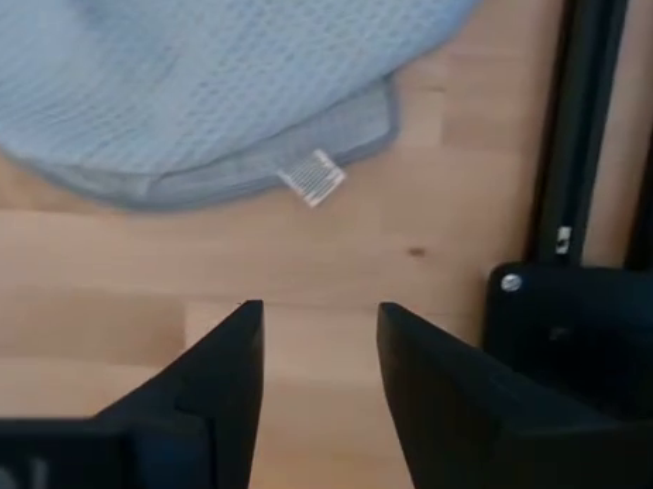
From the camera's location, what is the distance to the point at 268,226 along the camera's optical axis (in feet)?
0.821

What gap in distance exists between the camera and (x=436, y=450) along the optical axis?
8.4 cm

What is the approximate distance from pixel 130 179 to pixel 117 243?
4.0 centimetres

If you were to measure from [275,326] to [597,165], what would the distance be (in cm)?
18.4

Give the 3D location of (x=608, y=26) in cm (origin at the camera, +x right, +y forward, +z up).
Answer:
(12.9, 22.0, 10.0)

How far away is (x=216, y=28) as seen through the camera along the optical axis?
212mm

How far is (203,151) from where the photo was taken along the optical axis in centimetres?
23.0

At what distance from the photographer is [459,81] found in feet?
0.750

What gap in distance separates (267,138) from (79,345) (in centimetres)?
17.5

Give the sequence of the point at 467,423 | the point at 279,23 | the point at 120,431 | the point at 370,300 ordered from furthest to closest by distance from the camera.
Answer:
the point at 370,300 → the point at 279,23 → the point at 467,423 → the point at 120,431

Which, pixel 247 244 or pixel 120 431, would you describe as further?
pixel 247 244

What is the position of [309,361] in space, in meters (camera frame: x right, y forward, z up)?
(-0.011, 0.268, -0.069)

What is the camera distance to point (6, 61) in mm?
226

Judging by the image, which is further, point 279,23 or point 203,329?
point 203,329

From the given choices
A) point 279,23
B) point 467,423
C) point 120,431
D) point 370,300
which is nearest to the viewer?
point 120,431

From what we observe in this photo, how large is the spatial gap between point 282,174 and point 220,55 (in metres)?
0.065

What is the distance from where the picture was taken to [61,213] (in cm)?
25.1

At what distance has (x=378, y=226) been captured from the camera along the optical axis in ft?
0.816

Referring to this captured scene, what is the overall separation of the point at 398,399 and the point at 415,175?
160 millimetres

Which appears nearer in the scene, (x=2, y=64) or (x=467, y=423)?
(x=467, y=423)

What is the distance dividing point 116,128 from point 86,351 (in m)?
0.141

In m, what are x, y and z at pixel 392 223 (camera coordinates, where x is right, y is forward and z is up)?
(0.035, 0.248, 0.011)

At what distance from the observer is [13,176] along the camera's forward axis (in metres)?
0.247
